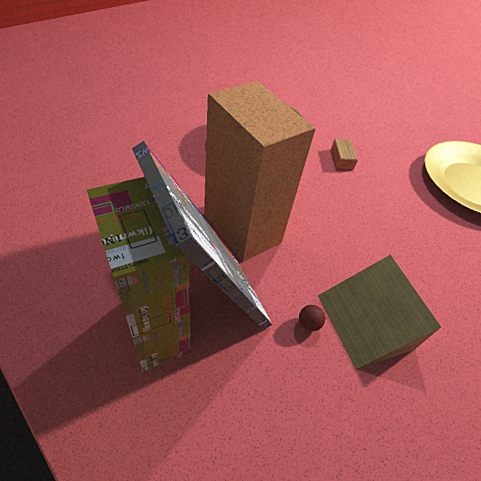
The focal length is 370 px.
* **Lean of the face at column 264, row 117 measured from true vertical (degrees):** 90°
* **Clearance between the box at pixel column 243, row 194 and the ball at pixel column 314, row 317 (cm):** 9.9 cm
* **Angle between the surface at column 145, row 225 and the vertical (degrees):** 90°
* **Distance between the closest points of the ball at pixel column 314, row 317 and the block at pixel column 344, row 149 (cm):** 28.5 cm
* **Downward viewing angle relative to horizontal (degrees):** 51°
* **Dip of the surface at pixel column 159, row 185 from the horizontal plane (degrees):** 25°
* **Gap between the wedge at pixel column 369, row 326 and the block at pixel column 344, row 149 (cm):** 22.3 cm
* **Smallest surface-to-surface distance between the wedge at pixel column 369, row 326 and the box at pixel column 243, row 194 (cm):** 9.0 cm
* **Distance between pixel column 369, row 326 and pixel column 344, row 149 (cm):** 32.5 cm
